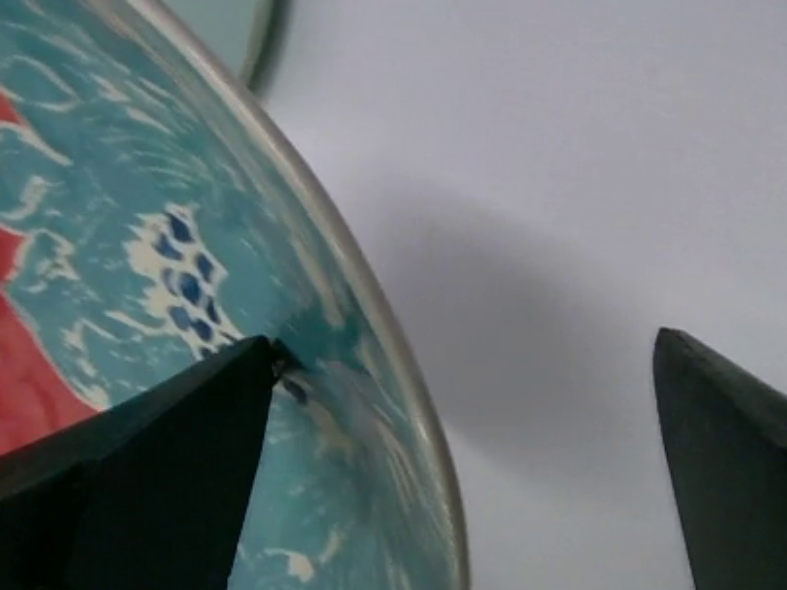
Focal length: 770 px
How far must the jaws travel forward to reach the level of the plate at [100, 214]?
Answer: 3.3 cm.
Tell me the sideways distance I'd have to cover to line up with the plate at [100, 214].
Answer: Left: 8.0 cm.
